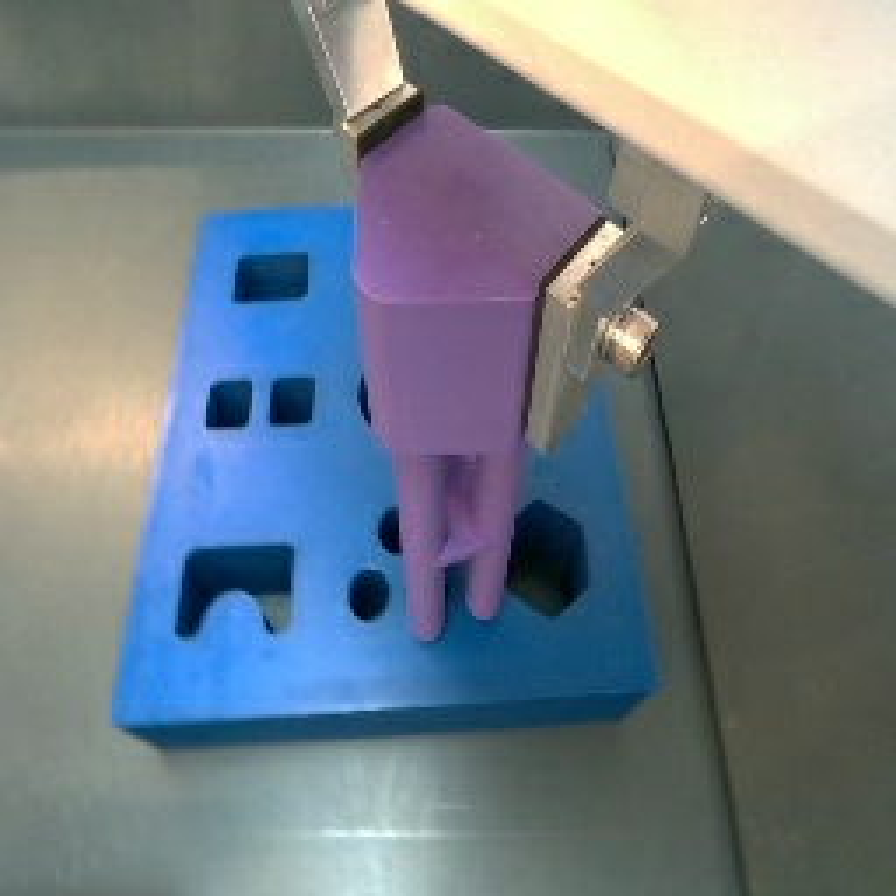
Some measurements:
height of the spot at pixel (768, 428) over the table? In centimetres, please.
4.8 cm
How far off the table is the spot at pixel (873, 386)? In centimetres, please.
8.5 cm
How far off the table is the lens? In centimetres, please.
28.2 cm
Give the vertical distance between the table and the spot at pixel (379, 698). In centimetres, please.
4.8 cm
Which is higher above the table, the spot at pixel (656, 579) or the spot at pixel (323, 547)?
the spot at pixel (323, 547)
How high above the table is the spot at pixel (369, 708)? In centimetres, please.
4.8 cm
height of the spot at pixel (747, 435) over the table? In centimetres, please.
4.0 cm
